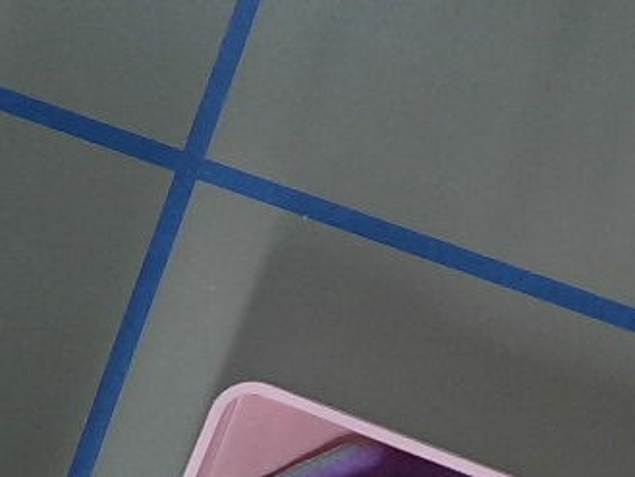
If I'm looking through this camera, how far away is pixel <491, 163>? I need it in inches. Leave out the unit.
16

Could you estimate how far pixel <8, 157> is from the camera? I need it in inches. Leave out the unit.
15

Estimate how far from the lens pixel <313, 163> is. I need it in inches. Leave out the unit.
16

